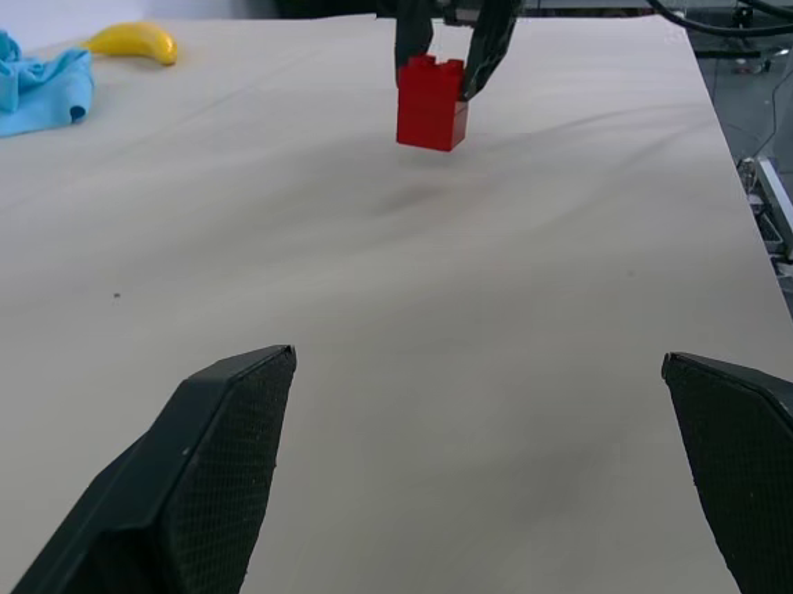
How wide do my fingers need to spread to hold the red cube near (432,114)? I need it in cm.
Approx. 4.0 centimeters.
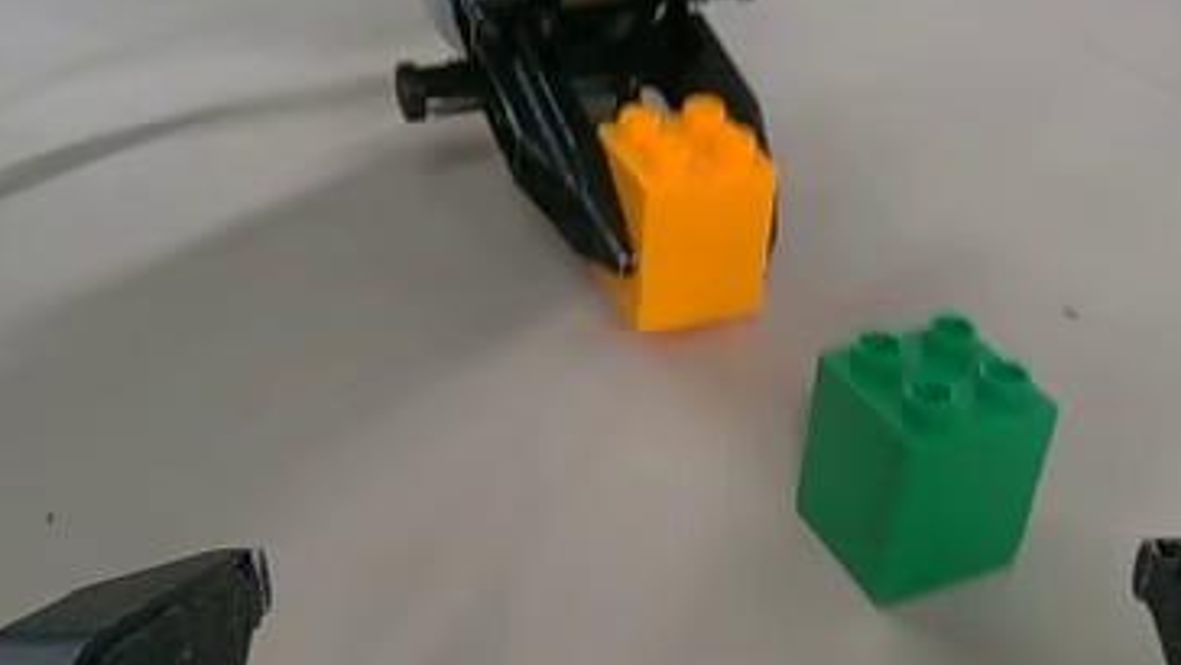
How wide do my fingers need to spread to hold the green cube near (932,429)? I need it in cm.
Approx. 4.3 centimeters.
